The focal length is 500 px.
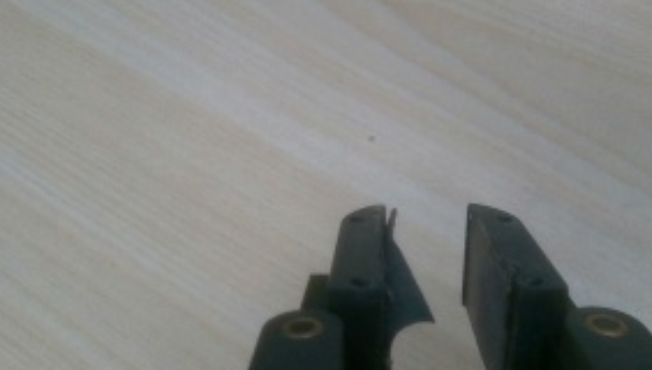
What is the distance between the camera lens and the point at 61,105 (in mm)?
180

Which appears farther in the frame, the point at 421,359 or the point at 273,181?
the point at 273,181

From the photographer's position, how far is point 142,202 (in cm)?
16.2

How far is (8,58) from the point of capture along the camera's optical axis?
191 millimetres

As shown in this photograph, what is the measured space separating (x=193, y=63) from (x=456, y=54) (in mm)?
86

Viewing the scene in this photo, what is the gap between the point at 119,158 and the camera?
16.9 centimetres

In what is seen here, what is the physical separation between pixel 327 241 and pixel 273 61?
0.063m

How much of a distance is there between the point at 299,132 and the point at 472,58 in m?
0.058

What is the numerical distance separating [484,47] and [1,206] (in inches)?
6.37

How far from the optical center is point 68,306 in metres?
0.157

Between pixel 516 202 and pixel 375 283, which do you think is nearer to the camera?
pixel 375 283

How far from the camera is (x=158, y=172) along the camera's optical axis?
6.47 inches

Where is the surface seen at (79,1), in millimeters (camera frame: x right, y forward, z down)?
(-87, 192, -65)

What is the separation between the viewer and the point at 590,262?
0.421ft

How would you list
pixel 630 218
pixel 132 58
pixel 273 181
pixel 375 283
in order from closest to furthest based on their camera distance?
1. pixel 375 283
2. pixel 630 218
3. pixel 273 181
4. pixel 132 58

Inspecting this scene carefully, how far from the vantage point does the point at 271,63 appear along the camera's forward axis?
0.168 m

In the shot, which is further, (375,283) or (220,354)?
(220,354)

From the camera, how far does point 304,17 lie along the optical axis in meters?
0.171

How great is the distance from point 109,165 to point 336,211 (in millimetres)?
76

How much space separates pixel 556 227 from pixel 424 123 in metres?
0.049

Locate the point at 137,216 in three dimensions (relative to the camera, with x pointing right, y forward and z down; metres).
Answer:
(-0.057, 0.161, 0.010)

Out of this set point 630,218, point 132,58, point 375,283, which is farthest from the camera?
point 132,58

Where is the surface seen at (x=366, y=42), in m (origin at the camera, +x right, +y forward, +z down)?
(0.013, 0.163, -0.045)
